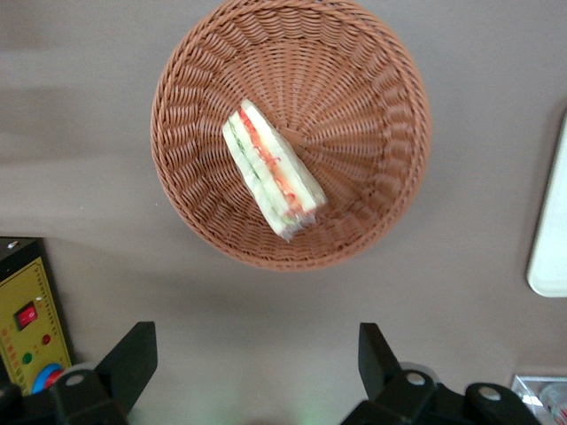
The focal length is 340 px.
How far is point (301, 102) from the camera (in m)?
0.381
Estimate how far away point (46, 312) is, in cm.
48.0
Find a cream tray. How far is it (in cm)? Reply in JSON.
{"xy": [551, 230], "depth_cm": 43.8}
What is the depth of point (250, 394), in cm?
56.8
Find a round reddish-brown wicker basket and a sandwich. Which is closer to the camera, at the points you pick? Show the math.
Round reddish-brown wicker basket: at (372, 97), depth ≈ 37.9 cm
Sandwich: at (271, 169), depth ≈ 33.1 cm
Depths: 33.1 < 37.9
Closer: sandwich
